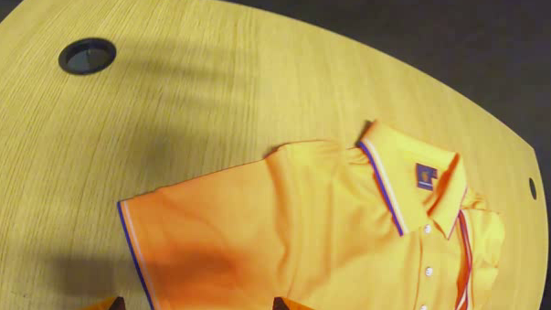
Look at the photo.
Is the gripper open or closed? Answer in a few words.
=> It is open
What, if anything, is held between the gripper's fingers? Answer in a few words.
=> Nothing
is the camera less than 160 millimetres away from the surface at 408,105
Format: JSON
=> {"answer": false}
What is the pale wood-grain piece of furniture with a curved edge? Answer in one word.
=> Table
